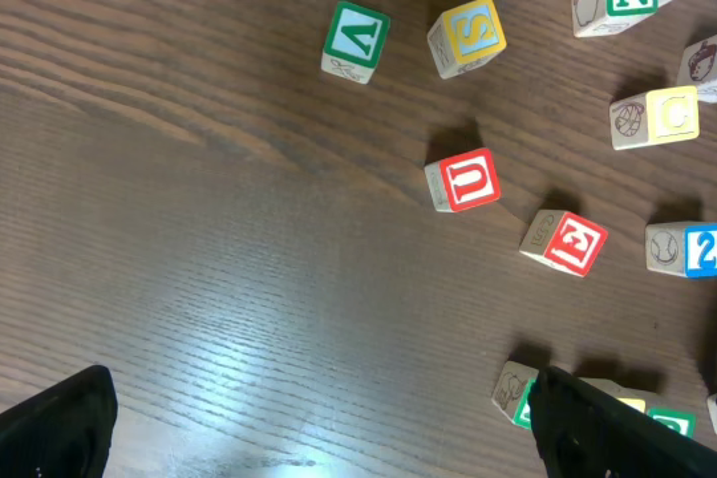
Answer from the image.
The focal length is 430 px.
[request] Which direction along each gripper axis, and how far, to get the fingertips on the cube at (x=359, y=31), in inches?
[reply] Right: 1 inch; up: 3 inches; forward: 7 inches
